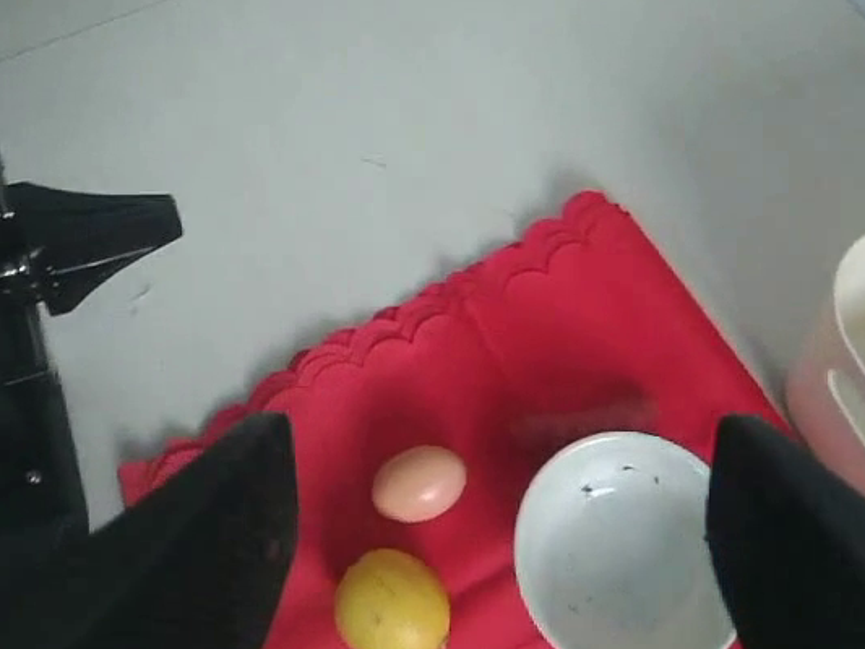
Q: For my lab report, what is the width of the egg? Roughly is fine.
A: 5 cm.
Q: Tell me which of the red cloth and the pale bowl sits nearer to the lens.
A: The pale bowl.
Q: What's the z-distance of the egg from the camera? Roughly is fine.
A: 47 cm.
